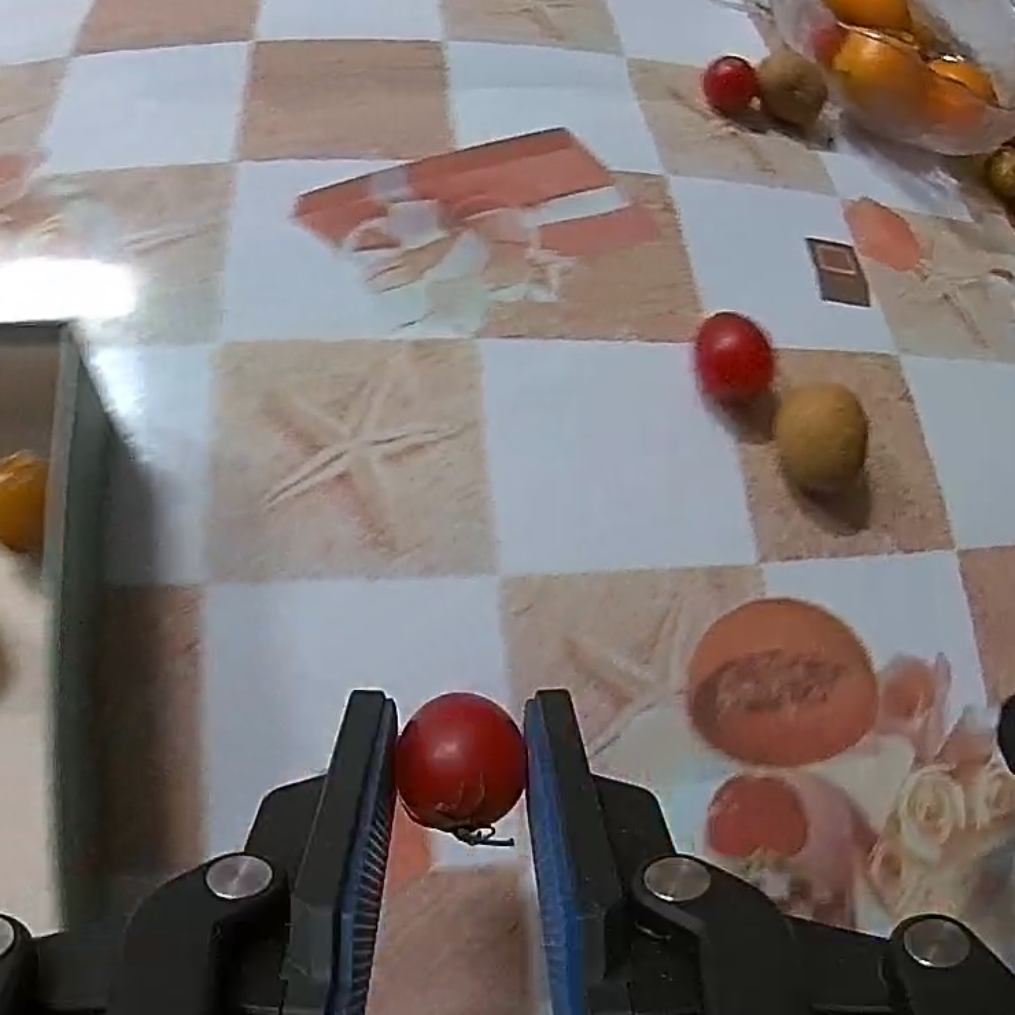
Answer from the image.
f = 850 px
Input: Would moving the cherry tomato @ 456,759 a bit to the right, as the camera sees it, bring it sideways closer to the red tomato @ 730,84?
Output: Yes.
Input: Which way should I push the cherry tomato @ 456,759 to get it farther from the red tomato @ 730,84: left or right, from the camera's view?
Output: Left.
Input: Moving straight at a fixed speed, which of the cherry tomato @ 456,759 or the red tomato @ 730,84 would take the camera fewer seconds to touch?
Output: The cherry tomato.
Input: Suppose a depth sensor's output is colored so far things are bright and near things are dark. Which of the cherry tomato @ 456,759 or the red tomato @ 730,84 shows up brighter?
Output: The red tomato.
